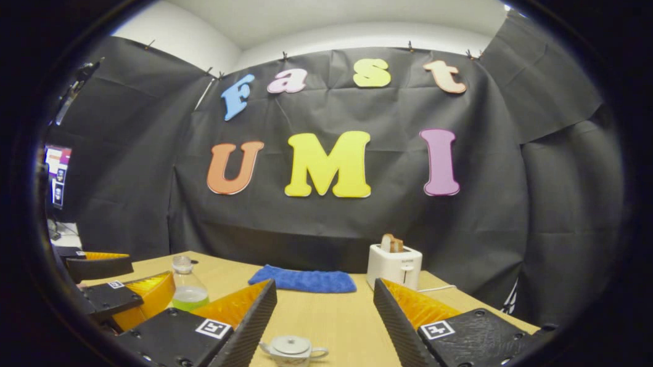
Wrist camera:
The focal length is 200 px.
line length the surface at column 372, row 218 to the surface at column 237, row 99 - 1.129 metres
more remote of the surface at column 238, row 269 and the surface at column 237, row 99 - the surface at column 237, row 99
the surface at column 407, row 254-the surface at column 354, row 263 closer to camera - the surface at column 407, row 254
spatial distance the surface at column 296, row 263 to the surface at column 238, row 269 - 0.251 metres
the surface at column 354, row 263 to the surface at column 407, row 254 straight line - 0.290 metres
sensor-to-surface at column 420, row 134 distance - 0.726 metres
